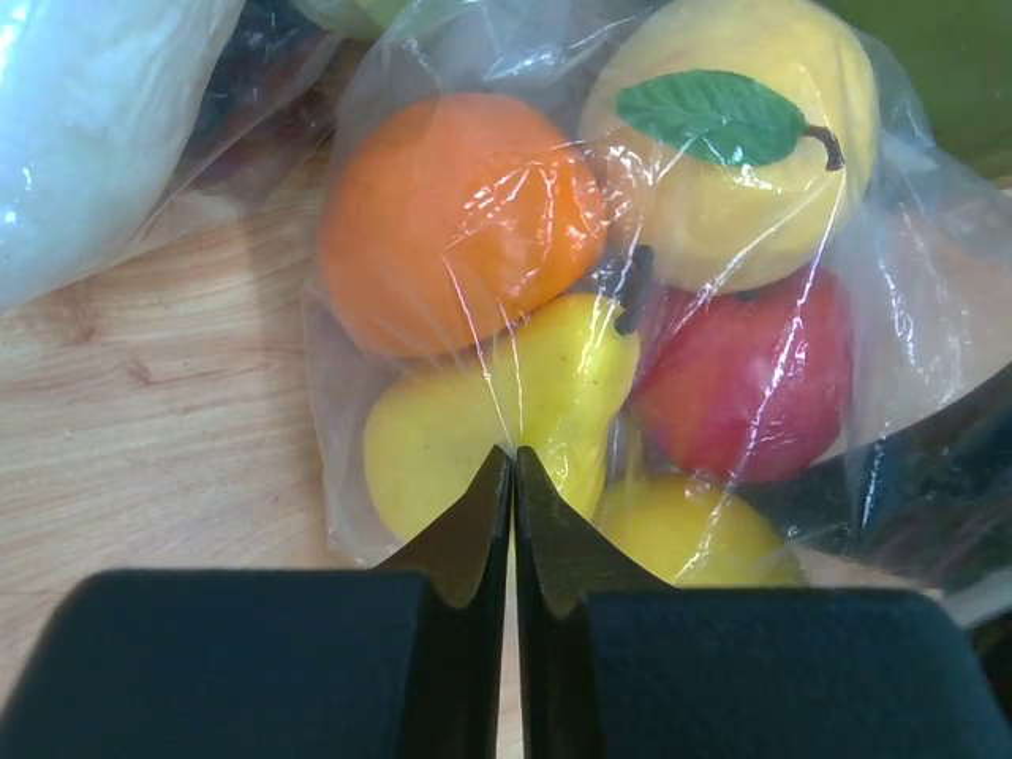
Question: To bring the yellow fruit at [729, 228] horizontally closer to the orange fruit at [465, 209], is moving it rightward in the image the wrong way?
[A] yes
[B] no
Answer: [A]

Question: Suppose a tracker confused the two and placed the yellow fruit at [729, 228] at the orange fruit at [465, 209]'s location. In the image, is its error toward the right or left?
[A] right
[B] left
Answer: [B]

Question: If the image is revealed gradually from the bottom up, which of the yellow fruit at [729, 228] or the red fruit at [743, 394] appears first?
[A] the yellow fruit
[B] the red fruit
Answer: [B]

